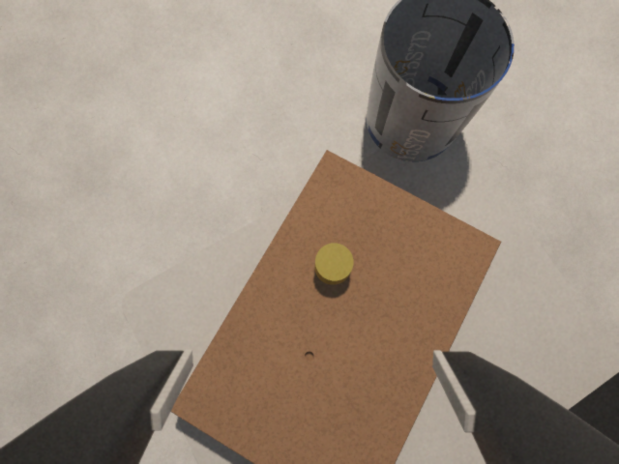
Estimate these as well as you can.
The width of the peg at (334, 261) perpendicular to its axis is 2.2 cm.
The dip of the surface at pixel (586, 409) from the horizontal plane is 90 deg.
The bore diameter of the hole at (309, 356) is 0.6 cm.
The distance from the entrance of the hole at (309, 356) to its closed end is 0.3 cm.
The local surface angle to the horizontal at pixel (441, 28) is 89 deg.
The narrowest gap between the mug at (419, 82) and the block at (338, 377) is 2.7 cm.
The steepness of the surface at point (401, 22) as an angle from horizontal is 89 deg.
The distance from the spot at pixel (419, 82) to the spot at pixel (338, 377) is 21.7 cm.
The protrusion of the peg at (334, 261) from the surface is 1.8 cm.
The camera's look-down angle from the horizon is 76 deg.
